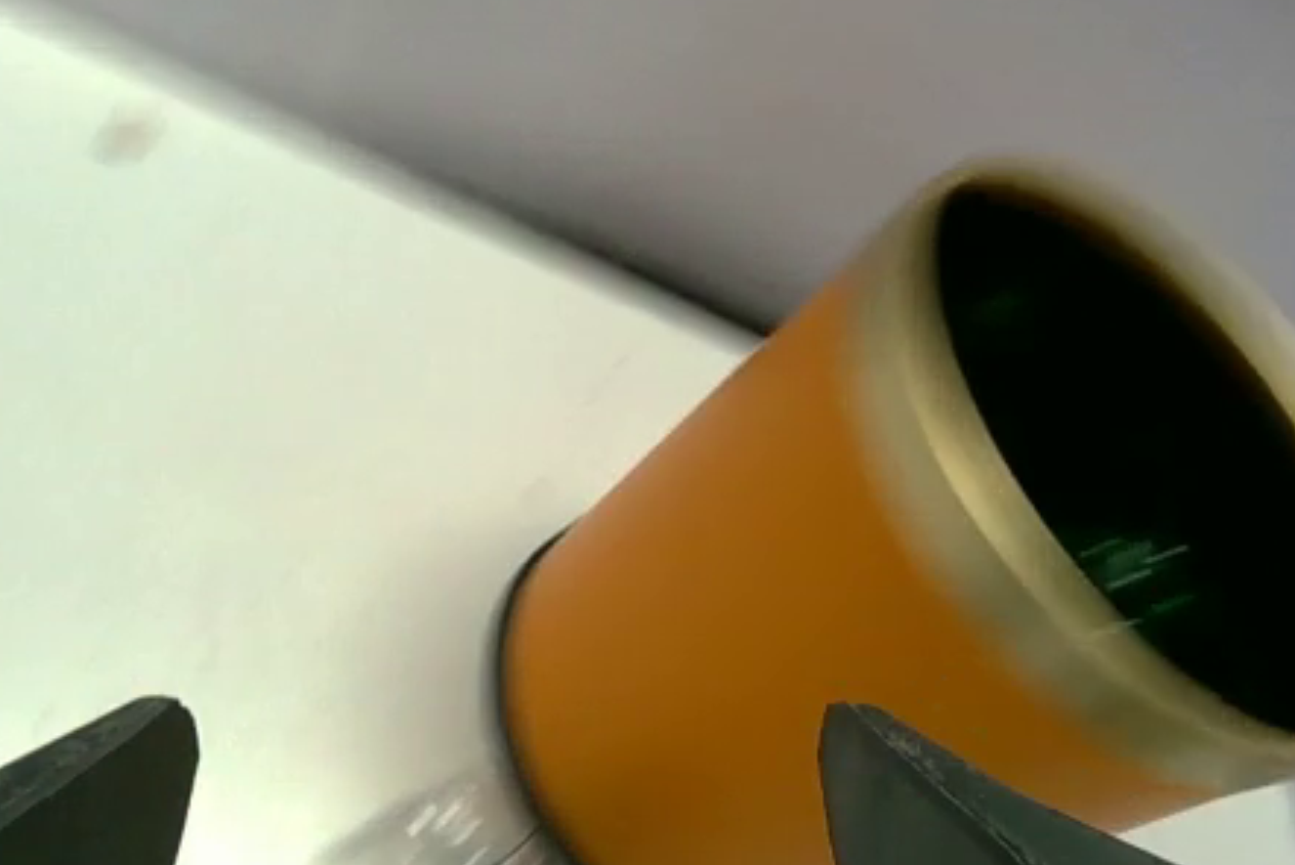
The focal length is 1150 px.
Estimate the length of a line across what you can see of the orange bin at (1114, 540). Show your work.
Actual size ≈ 19.1 cm
Edges: (727, 378), (1148, 820)
Apparent size = √((1148 - 727)² + (820 - 378)²) = 610 px
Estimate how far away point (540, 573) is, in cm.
50.5
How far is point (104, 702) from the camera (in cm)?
42.6
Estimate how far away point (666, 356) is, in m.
0.656
